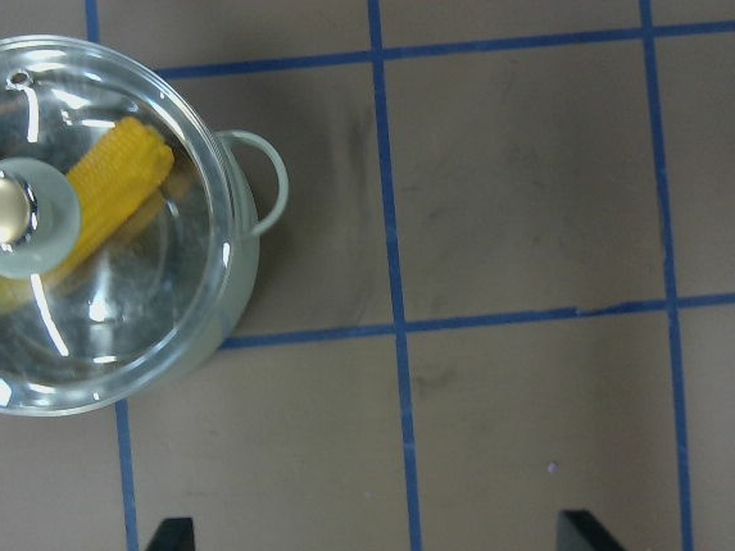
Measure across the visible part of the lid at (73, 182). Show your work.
Real size ≈ 23.1 cm
Edges: (73, 40), (73, 410)
Size in the image = 410 − 40 = 370 px
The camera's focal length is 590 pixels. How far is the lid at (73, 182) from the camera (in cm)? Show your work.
Depth = focal length × real size ÷ size in the image = 590 × 23.1 ÷ 370 = 36.8 cm
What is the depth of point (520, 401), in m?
0.51
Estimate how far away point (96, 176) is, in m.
0.41
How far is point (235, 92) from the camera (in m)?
0.50
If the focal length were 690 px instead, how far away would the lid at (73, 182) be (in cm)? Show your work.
Depth = focal length × real size ÷ size in the image = 690 × 23.1 ÷ 370 = 43.1 cm
